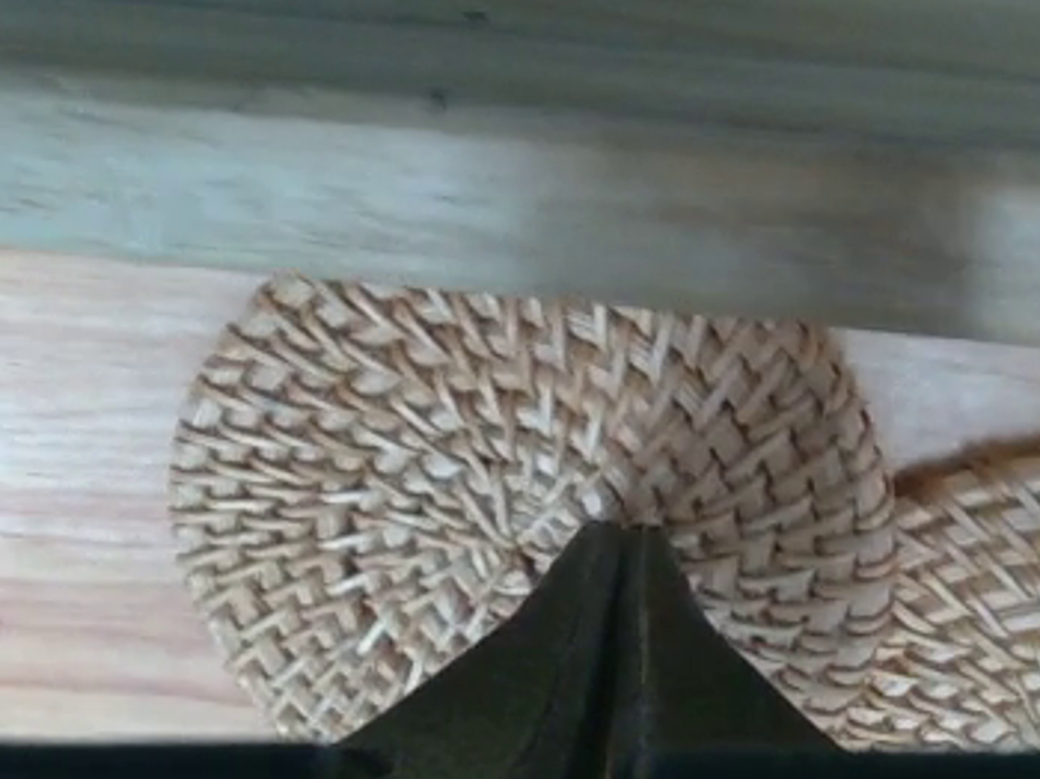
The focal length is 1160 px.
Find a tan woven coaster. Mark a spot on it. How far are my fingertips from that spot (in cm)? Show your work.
Where the fingertips would meet: at (621, 555), depth ~ 14.9 cm
Tan woven coaster: at (387, 453), depth ~ 15.3 cm
Forward = object depth - fingertip depth = 15.3 - 14.9 = 0.4 cm
Right of the fingertips ~ -3.1 cm
Down from the fingertips ~ -1.3 cm
Straight-line distance = sqrt(forward**2 + right**2 + down**2) = sqrt(0.4**2 + (-3.1)**2 + (-1.3)**2) = 3.4 cm
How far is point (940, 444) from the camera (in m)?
0.153
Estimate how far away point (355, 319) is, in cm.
14.6
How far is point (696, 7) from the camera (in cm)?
13.0
